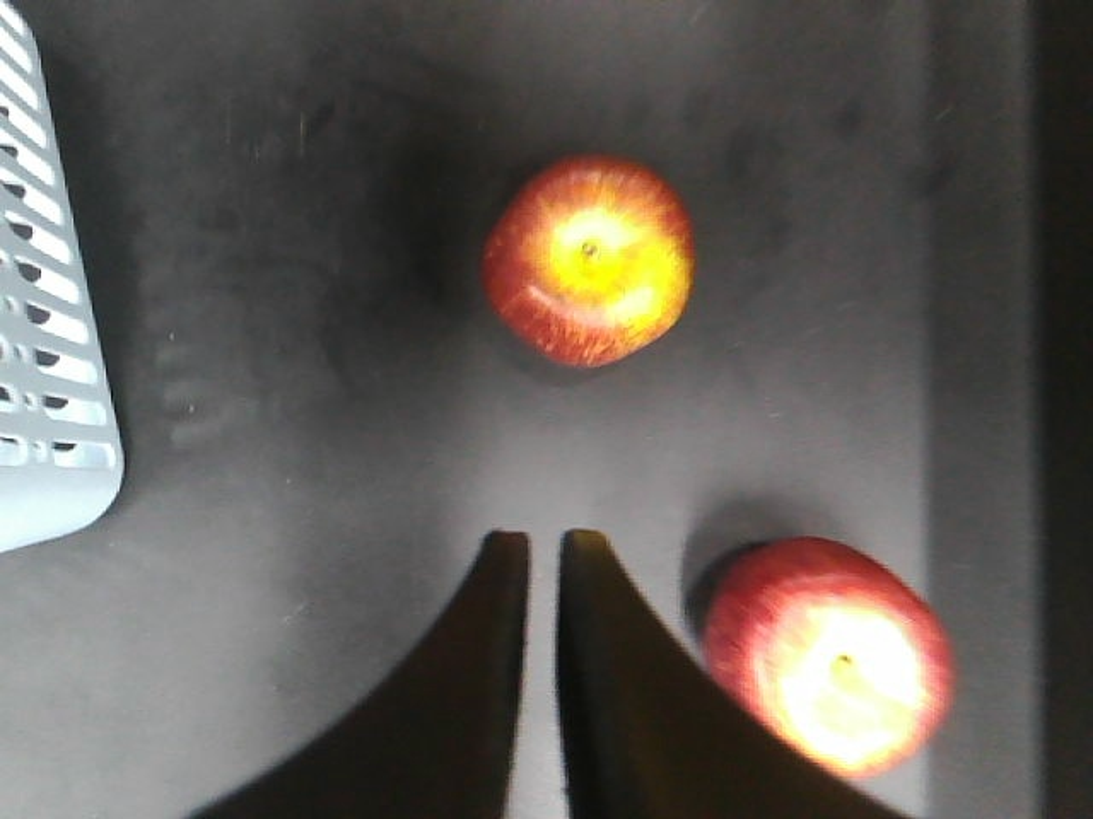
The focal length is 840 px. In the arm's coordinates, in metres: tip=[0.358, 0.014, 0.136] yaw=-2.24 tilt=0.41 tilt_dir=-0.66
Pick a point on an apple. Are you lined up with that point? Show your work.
Apple: pixel (590, 251)
Where the gripper would land: (536, 480)
Offset right in the picture: about 0.016 m
Offset up in the picture: about 0.084 m
Picture right, in the arm's axes = (cos(yaw), sin(yaw)) = (cos(-2.24), sin(-2.24)) = (-0.620, -0.784)
Picture up, in the arm's axes = (-sin(yaw), cos(yaw)) = (0.784, -0.620)
Move = offset right * picture right + offset up * picture up = 0.016 * (-0.620, -0.784) + 0.084 * (0.784, -0.620) = (0.056, -0.065) m
Target = tip + move = (0.358, 0.014) + (0.056, -0.065) = (0.414, -0.051) m
Length of the move = sqrt(0.056^2 + (-0.065)^2) = 0.086 m
Lined up (within 0.02 m)? 0.086 >= 0.02, so no
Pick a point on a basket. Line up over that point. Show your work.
Basket: pixel (58, 425)
Where the gripper would land: (536, 480)
Offset right in the picture: about -0.161 m
Offset up in the picture: about 0.020 m
Picture right, in the arm's axes = (cos(yaw), sin(yaw)) = (cos(-2.24), sin(-2.24)) = (-0.620, -0.784)
Picture up, in the arm's axes = (-sin(yaw), cos(yaw)) = (0.784, -0.620)
Move = offset right * picture right + offset up * picture up = -0.161 * (-0.620, -0.784) + 0.020 * (0.784, -0.620) = (0.116, 0.114) m
Target = tip + move = (0.358, 0.014) + (0.116, 0.114) = (0.474, 0.128) m
Length of the move = sqrt(0.116^2 + 0.114^2) = 0.163 m
Lined up already (within 0.02 m)? 0.163 >= 0.02, so no
